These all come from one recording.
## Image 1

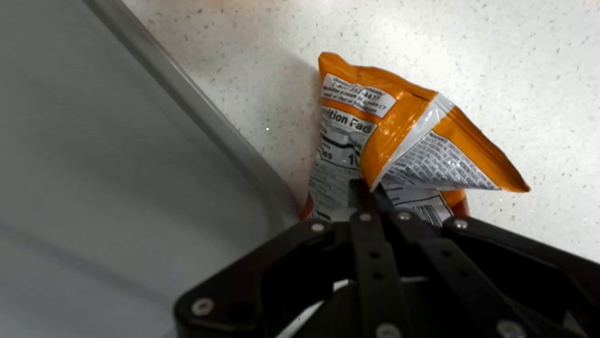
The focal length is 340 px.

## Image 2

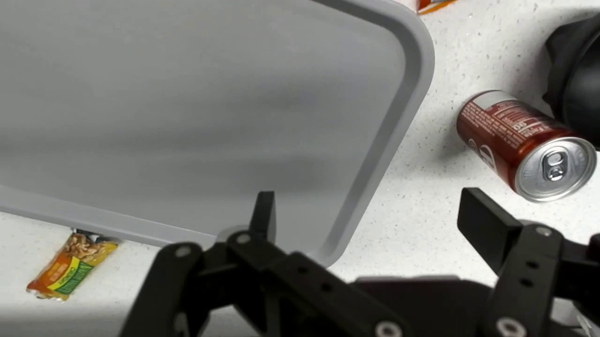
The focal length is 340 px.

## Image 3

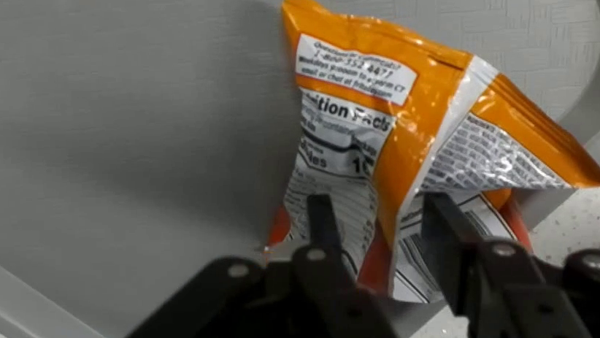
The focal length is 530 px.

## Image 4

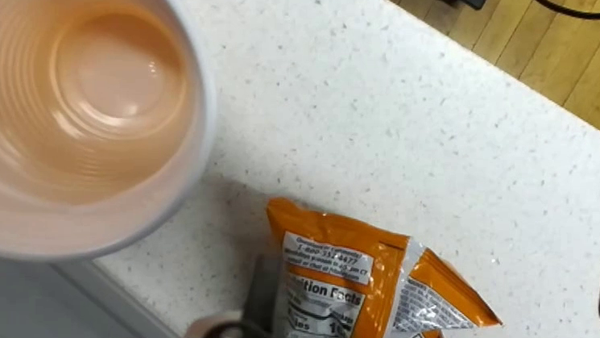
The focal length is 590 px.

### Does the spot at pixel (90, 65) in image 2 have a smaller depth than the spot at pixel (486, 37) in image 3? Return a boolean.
False

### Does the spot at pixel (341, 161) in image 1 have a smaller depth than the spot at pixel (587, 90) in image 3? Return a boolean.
True

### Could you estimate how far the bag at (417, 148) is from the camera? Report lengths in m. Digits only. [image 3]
0.166

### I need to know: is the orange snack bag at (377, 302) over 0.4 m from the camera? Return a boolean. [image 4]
False

